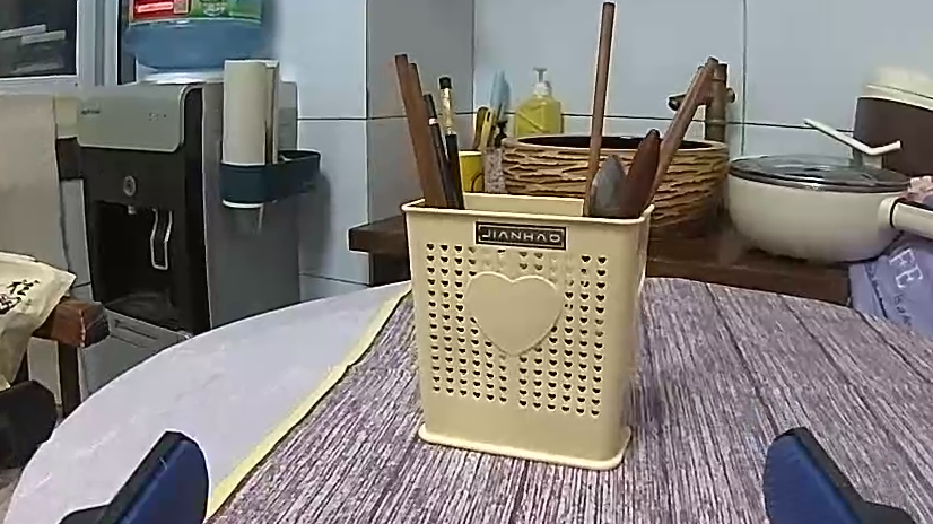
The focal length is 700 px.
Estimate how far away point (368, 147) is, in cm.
120.5
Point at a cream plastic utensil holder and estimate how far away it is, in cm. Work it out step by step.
Pixel: (524, 286)
Edge pixels: (415, 317), (636, 338)
Size in the image = sqrt((636 - 415)**2 + (338 - 317)**2) = 222 px
Physical size ~ 13.4 cm
Depth = focal length * physical size / size in the image = 700 * 13.4 / 222 = 42.3 cm
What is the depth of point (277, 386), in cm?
52.0
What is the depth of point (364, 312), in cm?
69.5
